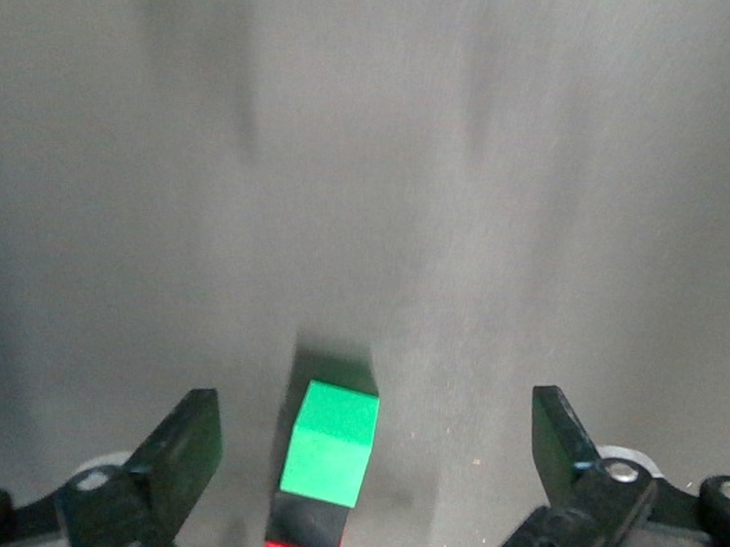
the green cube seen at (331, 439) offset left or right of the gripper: Left: 2.4 cm
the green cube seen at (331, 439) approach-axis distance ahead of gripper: 6.4 cm
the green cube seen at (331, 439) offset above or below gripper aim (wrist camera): Down: 3.8 cm
